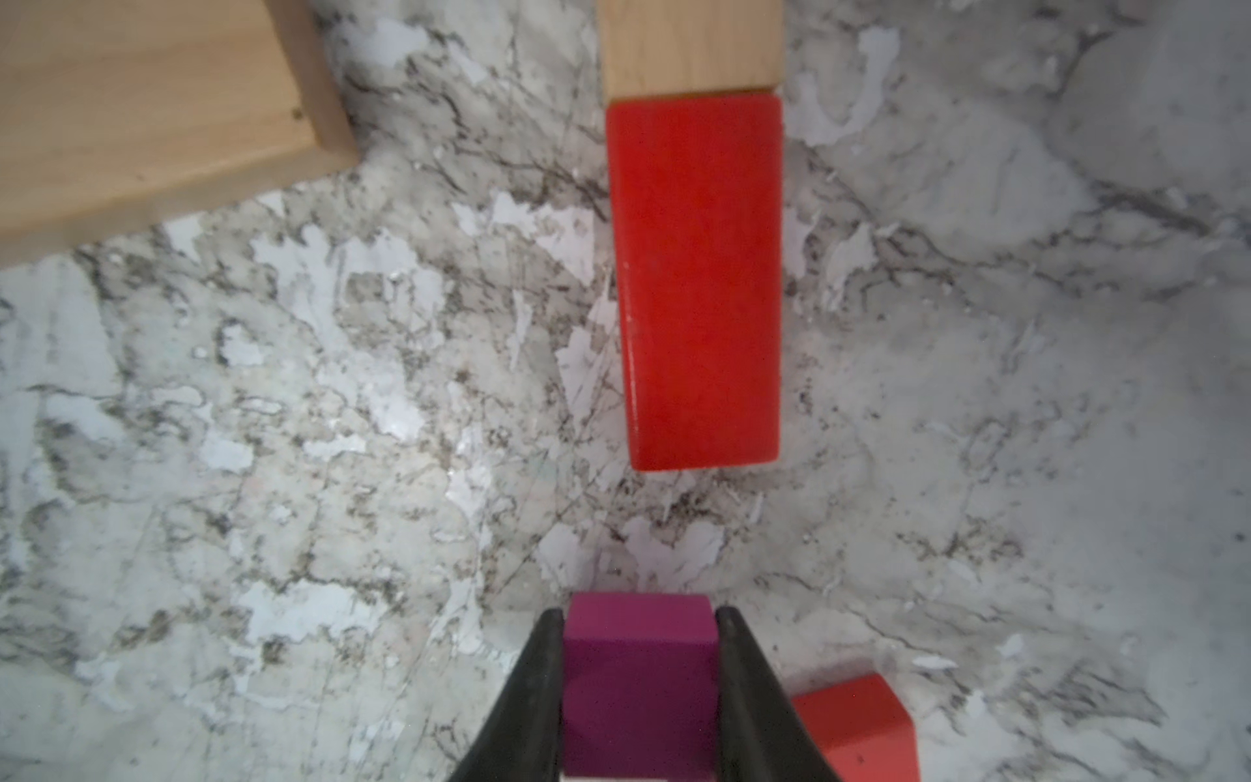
**Question:** Does the red block seen at (692, 150) measure wider than 2.2 in across? Reply YES or NO.
**Answer:** NO

**Question:** What is the depth value of the red block seen at (692, 150) in inches?
**Answer:** 2.8

